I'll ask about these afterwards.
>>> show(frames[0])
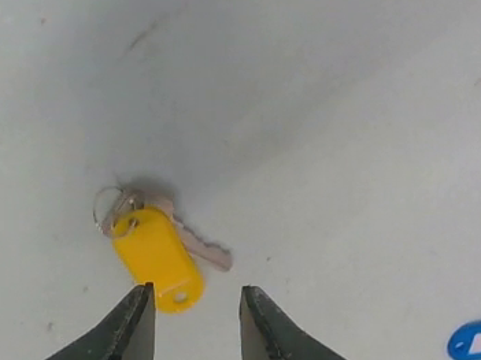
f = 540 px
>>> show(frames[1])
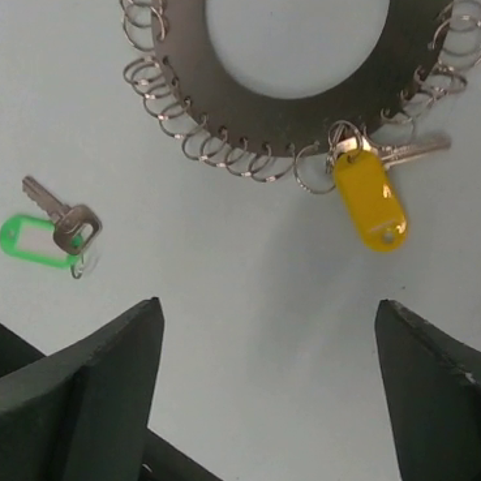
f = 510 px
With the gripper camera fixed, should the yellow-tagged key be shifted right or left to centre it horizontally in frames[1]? Left
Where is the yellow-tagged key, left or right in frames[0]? Left
